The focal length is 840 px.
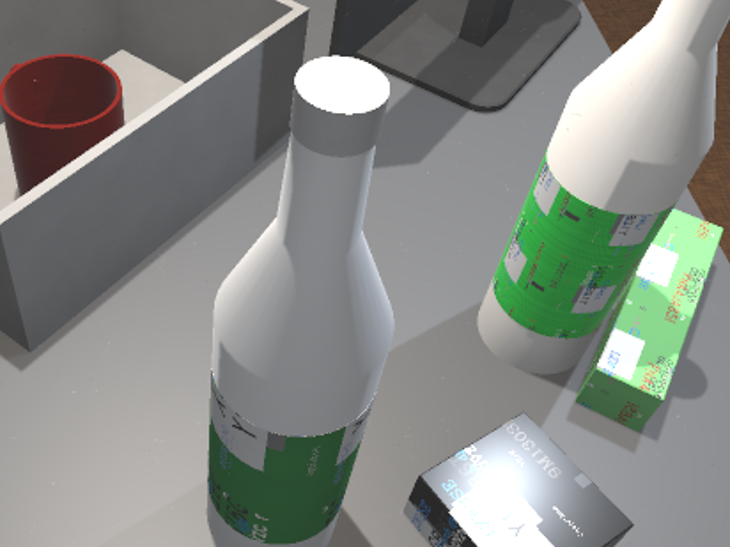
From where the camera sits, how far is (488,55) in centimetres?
82.5

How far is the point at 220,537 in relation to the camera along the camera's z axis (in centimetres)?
45.7

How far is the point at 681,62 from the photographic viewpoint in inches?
17.13

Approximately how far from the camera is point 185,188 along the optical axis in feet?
1.984

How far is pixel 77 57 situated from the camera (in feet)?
1.923

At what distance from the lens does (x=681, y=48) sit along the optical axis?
0.433 meters

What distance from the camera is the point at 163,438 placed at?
50.8 centimetres

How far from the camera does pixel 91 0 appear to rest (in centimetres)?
69.9

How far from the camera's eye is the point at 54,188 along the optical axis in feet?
1.550
